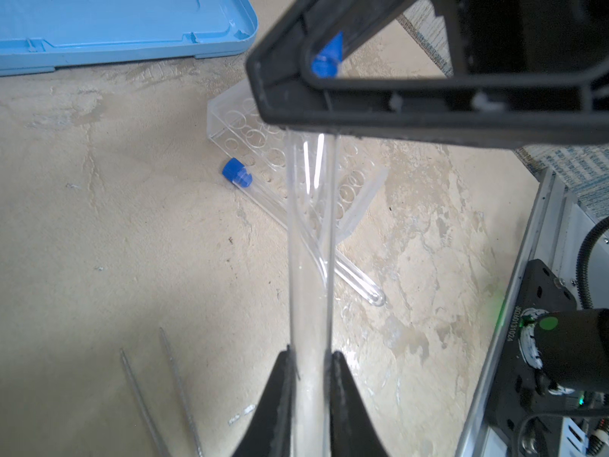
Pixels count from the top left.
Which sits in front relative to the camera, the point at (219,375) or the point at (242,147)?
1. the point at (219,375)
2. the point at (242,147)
1
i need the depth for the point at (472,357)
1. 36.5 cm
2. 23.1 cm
2
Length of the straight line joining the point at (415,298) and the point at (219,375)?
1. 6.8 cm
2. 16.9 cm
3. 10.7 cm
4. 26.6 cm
2
